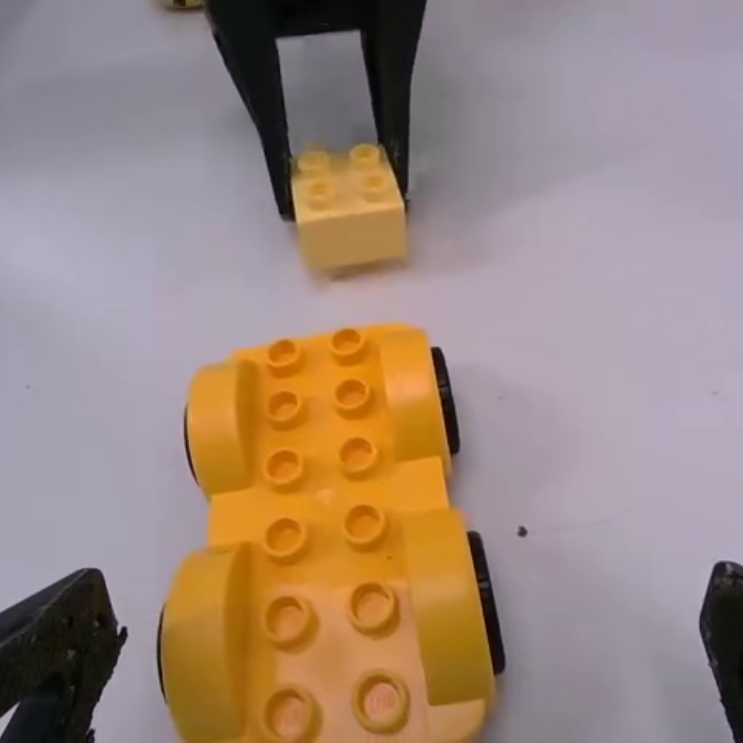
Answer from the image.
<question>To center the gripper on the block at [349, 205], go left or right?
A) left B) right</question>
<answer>A) left</answer>
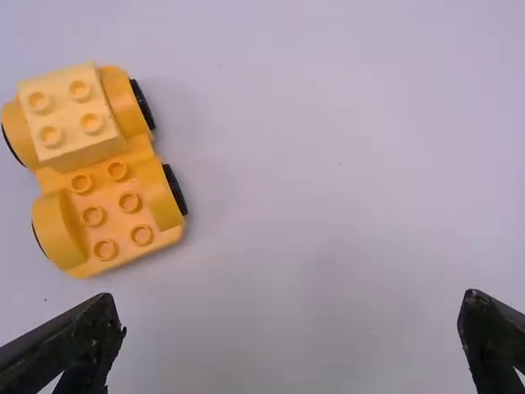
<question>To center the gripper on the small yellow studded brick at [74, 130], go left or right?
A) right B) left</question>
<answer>B) left</answer>
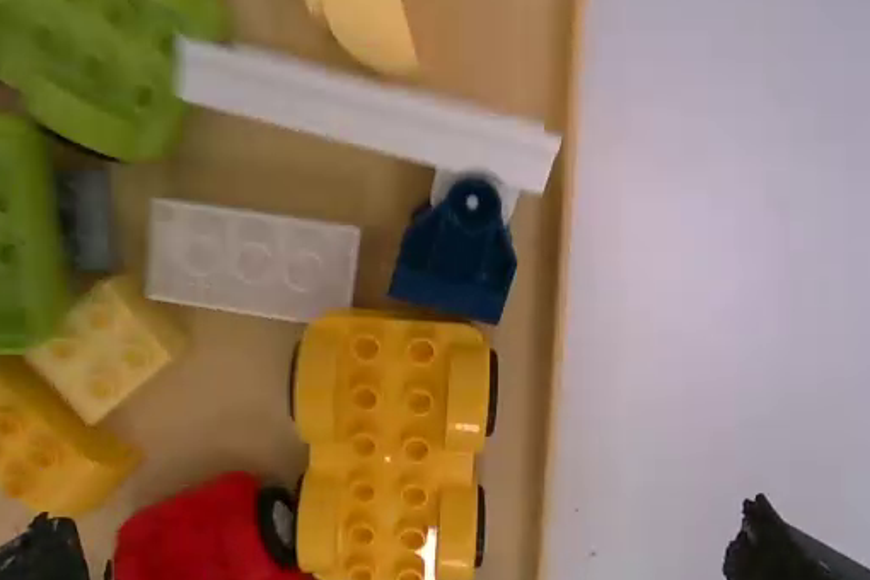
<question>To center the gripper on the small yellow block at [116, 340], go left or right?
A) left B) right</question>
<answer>A) left</answer>
